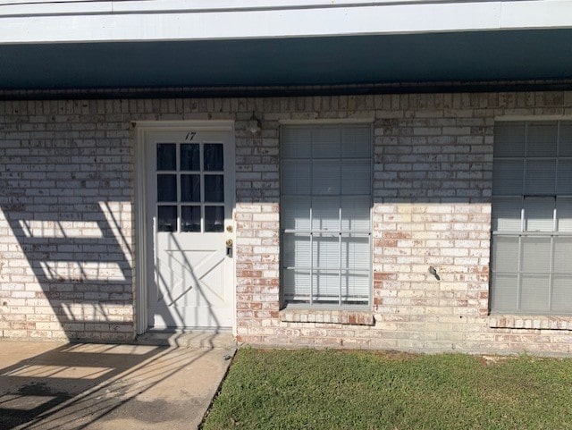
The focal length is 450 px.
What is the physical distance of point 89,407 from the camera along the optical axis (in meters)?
3.49

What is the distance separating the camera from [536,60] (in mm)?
3533

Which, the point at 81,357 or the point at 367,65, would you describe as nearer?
the point at 367,65

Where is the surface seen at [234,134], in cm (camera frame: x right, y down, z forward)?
(-52, -82, 461)

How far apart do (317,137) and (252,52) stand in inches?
62.1

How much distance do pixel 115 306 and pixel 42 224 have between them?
1.16 meters

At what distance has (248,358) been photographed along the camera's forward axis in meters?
4.32

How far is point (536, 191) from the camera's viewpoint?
4.54 meters

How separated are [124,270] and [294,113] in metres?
2.40

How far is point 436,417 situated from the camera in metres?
3.29

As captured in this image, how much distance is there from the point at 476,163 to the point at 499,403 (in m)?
2.17

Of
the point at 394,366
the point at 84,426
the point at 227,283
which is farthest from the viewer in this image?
the point at 227,283

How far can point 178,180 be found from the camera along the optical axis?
4.88 metres

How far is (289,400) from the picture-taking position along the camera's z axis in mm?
3529

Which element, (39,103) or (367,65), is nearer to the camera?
(367,65)

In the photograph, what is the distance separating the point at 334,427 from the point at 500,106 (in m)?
3.28

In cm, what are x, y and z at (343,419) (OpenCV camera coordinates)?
(41, 147, 325)

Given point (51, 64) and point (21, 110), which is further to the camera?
point (21, 110)

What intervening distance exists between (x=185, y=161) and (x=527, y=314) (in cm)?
387

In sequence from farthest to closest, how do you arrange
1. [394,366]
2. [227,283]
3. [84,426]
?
[227,283] > [394,366] > [84,426]

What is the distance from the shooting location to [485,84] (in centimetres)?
434

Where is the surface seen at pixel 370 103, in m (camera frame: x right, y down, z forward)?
(0.83, -1.10, 4.46)

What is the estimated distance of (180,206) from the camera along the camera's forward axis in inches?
193
